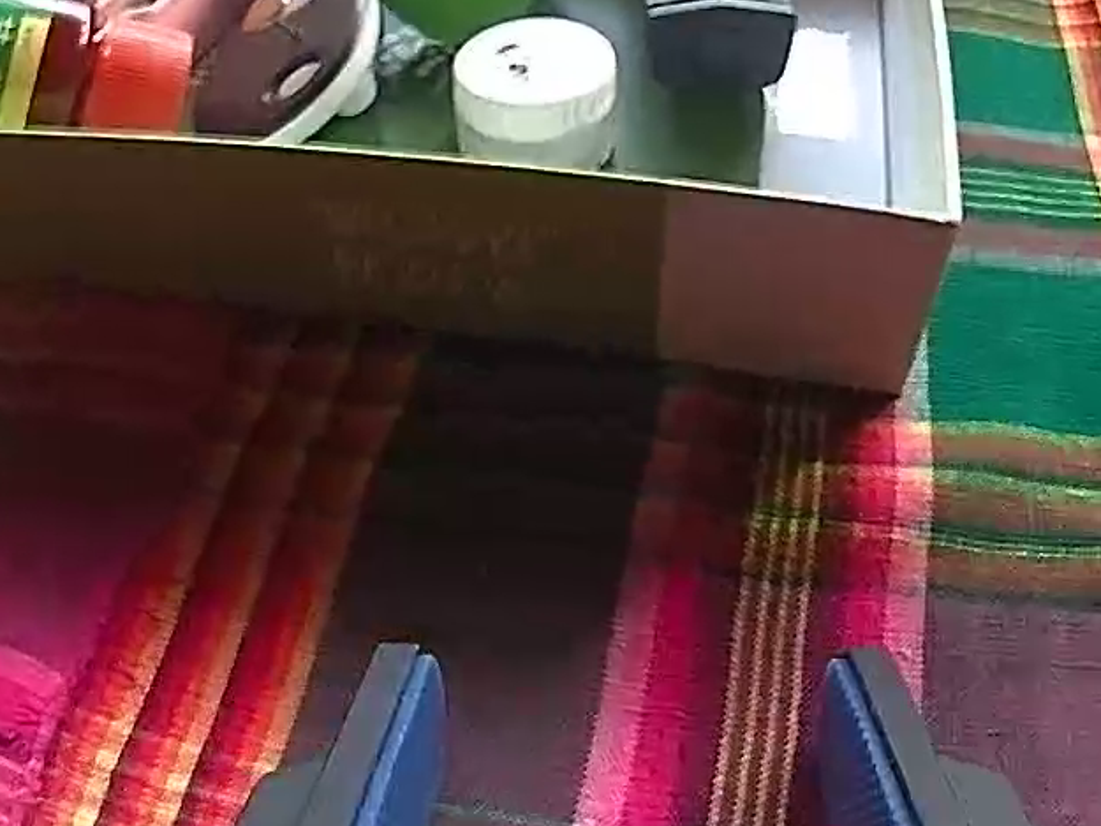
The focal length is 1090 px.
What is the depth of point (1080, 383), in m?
0.16
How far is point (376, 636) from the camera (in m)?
0.13
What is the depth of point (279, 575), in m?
0.14
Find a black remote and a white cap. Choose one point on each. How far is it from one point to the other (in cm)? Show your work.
Black remote: pixel (721, 20), depth ≈ 18.1 cm
White cap: pixel (536, 83), depth ≈ 17.0 cm
Difference in the image plane ≈ 3.5 cm
Depth difference = 18.1 - 17.0 = 1.1 cm
Straight-line distance = sqrt(difference in the image plane^2 + depth difference^2) = sqrt(3.5^2 + 1.1^2) = 3.7 cm
